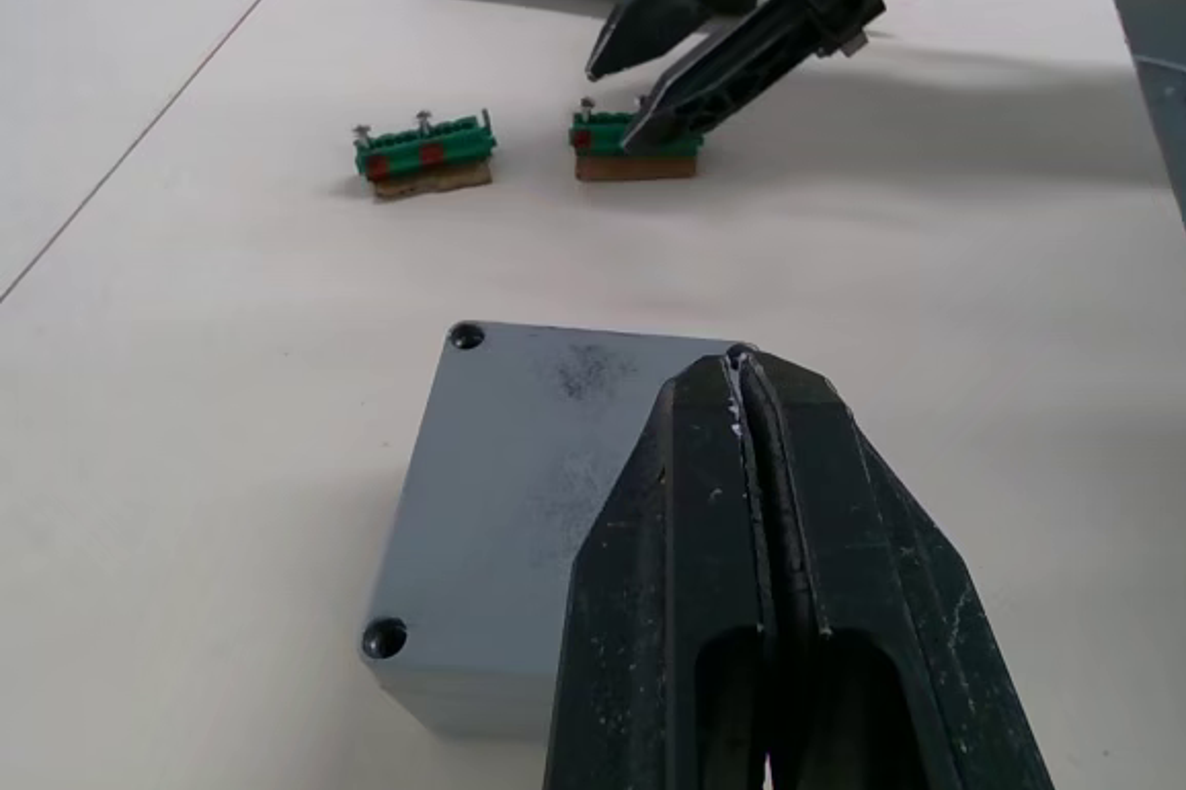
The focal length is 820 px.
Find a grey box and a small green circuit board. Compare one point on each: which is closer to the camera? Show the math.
Grey box: at (536, 413), depth ≈ 17.2 cm
Small green circuit board: at (448, 144), depth ≈ 29.0 cm
Comparison: 17.2 < 29.0
Closer to the camera: grey box
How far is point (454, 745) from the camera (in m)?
0.180
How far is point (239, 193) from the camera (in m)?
0.290
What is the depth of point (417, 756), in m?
0.178
